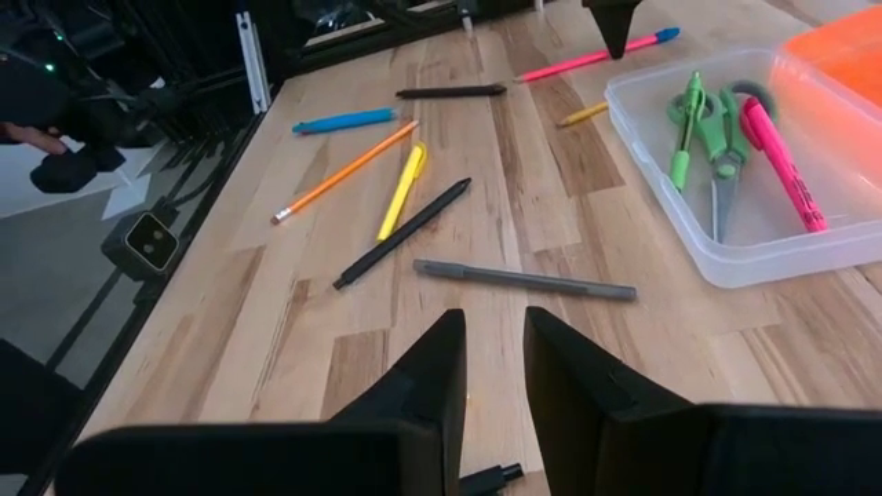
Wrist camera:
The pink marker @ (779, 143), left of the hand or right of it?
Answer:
Right, judging by the image.
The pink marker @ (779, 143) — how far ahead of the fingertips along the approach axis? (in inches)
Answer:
8.0 inches in the pointing direction.
